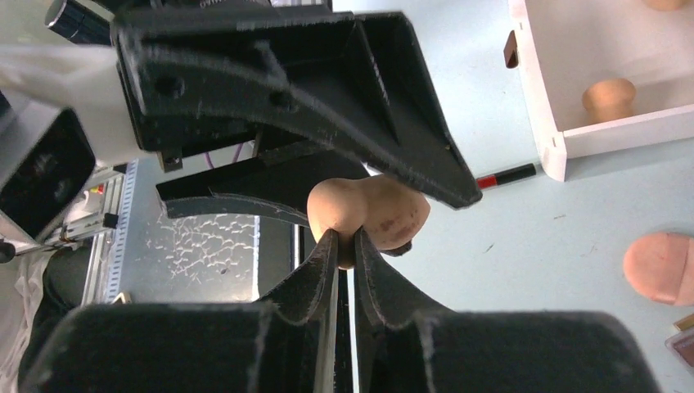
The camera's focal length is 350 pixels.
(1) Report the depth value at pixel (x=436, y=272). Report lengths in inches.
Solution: 15.0 in
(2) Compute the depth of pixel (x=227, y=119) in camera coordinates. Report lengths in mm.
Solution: 148 mm
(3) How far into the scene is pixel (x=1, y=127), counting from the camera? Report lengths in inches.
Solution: 4.2 in
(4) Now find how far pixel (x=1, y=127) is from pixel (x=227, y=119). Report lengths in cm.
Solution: 6.9 cm
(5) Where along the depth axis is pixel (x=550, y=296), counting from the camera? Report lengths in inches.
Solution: 12.7 in
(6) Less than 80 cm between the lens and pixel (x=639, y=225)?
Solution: yes
